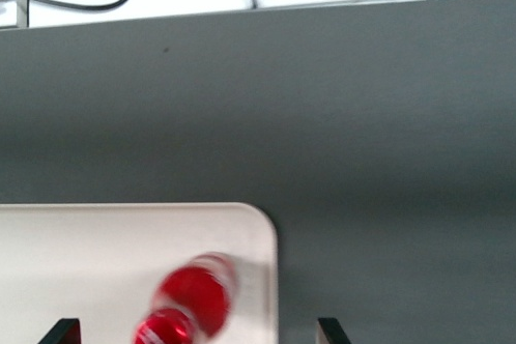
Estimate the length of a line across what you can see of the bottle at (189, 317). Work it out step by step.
Real span ≈ 4.5 cm
Endpoints: (162, 281), (206, 339)
Apparent span = √((206 - 162)² + (339 - 281)²) = 73 px
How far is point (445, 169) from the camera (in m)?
0.355
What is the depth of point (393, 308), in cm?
34.9
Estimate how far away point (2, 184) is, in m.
0.387
